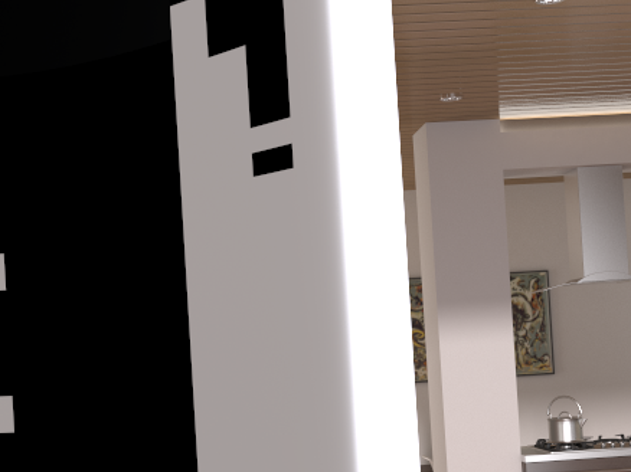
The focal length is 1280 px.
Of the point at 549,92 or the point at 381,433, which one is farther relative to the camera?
the point at 549,92

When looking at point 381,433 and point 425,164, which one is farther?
point 425,164

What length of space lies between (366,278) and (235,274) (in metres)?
0.34

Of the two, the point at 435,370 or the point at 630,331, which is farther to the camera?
the point at 630,331

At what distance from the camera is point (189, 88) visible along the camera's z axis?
130 inches

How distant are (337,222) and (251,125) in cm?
33

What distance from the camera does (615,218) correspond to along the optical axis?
7012mm

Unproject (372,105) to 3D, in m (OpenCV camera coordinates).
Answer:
(0.15, -0.34, 3.36)

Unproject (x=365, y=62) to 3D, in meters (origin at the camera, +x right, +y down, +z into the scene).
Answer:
(0.13, -0.44, 3.35)

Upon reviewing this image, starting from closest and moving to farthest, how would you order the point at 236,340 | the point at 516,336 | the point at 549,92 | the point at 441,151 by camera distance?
the point at 236,340 → the point at 549,92 → the point at 441,151 → the point at 516,336

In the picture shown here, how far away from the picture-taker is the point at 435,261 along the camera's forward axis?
6817 millimetres

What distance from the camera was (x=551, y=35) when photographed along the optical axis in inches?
200

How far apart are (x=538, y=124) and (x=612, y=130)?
40 centimetres

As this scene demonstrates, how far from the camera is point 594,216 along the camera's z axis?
7.00 metres

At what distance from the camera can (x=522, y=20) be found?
15.8 ft

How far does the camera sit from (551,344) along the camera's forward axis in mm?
9817

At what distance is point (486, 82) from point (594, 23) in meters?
1.02

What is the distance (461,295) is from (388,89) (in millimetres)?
3561

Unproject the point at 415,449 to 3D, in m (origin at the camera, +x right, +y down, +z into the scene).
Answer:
(0.26, 0.55, 3.29)

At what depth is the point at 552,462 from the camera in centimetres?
670

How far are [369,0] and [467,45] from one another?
1834mm

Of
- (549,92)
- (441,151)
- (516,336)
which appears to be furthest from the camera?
(516,336)

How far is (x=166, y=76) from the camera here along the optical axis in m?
3.29
